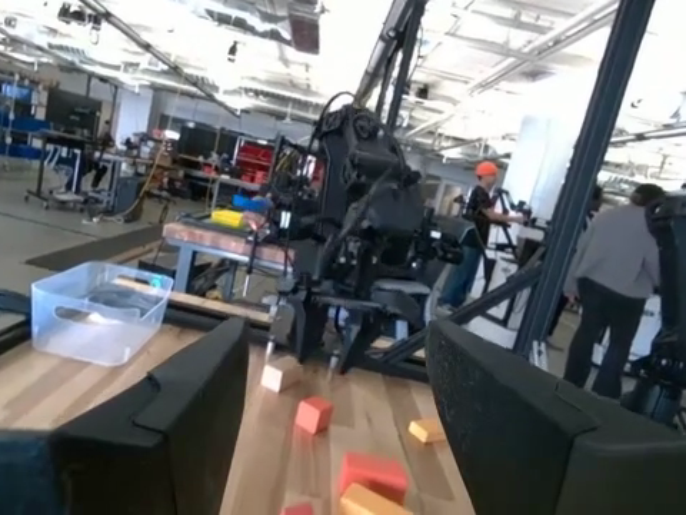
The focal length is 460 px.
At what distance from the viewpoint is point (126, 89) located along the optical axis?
5089 mm

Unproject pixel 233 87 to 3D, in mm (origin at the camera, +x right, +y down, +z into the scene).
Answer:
(-1207, -1853, 4987)

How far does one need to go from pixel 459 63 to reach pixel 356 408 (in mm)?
4598

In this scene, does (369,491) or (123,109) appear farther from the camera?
(123,109)

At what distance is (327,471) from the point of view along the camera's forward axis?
0.47 meters

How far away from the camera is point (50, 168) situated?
5439 mm

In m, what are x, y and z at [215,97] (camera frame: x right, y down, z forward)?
(-1.399, -1.731, 4.933)

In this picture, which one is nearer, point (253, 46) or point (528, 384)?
point (528, 384)

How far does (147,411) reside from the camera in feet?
0.20

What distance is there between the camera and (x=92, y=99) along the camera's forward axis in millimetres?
4991

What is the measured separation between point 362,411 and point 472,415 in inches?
22.52

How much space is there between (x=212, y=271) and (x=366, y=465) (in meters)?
2.25

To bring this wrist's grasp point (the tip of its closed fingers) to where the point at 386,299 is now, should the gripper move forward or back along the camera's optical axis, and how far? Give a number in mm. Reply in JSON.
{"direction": "forward", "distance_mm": 446}

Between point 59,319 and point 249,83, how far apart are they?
16.031 feet

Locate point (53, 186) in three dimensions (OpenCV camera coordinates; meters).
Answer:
(-3.538, -0.865, 5.342)

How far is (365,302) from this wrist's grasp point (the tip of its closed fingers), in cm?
45.7

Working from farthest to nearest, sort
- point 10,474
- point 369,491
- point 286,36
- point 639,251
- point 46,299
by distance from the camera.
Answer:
point 286,36 > point 639,251 > point 46,299 > point 369,491 > point 10,474

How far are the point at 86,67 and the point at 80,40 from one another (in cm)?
28.4

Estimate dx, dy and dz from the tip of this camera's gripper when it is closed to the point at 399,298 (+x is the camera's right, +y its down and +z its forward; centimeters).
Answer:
(6.4, 2.8, 44.2)

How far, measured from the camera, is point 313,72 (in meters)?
4.91

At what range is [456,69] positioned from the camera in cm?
469.7

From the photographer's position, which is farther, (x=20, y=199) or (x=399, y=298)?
(x=20, y=199)

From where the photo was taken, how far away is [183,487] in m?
0.06

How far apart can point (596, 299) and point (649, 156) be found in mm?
2357

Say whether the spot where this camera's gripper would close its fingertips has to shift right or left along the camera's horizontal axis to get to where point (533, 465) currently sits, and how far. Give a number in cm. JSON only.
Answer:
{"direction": "right", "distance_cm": 2.8}

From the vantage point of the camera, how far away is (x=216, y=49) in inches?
192.43

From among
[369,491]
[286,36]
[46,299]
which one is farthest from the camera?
[286,36]
